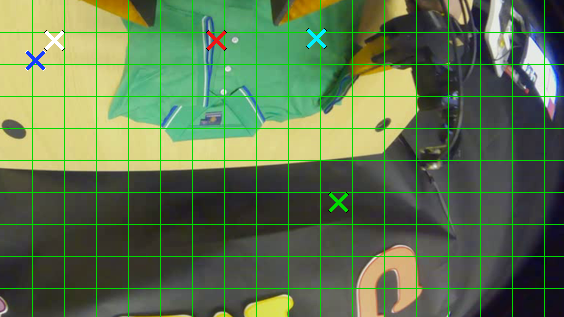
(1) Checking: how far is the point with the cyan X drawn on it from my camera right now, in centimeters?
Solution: 29.3 cm.
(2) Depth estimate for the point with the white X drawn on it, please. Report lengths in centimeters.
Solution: 14.5 cm.
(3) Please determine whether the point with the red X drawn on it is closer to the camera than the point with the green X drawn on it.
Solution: Yes.
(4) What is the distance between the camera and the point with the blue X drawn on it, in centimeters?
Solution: 14.8 cm.
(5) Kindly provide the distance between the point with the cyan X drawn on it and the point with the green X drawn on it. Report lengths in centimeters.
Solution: 49.0 cm.
